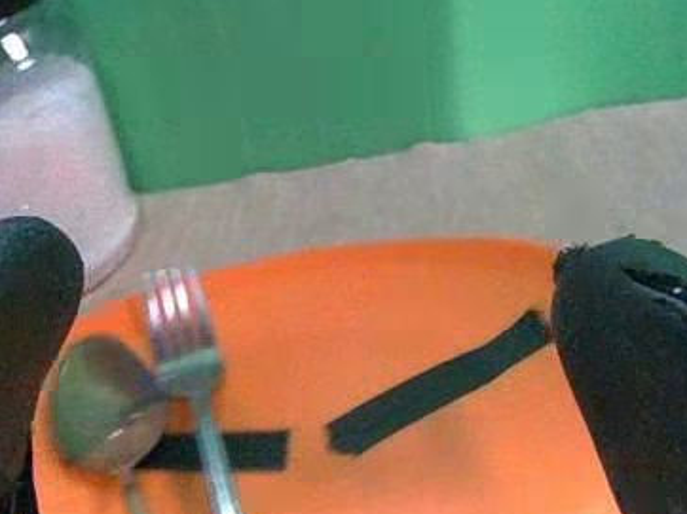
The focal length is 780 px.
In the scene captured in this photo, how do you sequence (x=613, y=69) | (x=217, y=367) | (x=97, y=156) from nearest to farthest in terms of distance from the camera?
(x=217, y=367) < (x=97, y=156) < (x=613, y=69)

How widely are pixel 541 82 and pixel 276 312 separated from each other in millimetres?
200

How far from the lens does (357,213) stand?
392 mm

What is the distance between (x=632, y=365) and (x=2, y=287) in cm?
6.7

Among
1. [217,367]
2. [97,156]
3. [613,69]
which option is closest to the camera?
[217,367]

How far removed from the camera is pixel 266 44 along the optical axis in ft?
1.285

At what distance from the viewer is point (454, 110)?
0.424 m

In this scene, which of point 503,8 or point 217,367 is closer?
point 217,367

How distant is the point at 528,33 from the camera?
404 millimetres

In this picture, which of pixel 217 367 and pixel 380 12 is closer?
pixel 217 367

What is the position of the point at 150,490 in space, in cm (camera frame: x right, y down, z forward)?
(-6.4, 7.8, 25.5)

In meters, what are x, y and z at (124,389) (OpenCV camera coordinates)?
(-0.081, 0.049, 0.278)

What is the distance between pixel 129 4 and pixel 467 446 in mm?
264

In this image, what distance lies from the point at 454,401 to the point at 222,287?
0.115 m

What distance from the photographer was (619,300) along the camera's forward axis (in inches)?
3.47

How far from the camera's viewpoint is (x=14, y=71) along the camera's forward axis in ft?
1.016

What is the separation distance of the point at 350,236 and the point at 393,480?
5.77 inches

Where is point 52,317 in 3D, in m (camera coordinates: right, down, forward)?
(-0.035, 0.007, 0.090)

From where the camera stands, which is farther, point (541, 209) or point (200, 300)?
point (541, 209)

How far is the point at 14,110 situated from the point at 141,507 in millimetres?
172

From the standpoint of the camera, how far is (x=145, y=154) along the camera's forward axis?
0.422m

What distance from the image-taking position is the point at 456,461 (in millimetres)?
259

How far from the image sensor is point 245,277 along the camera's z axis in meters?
0.341
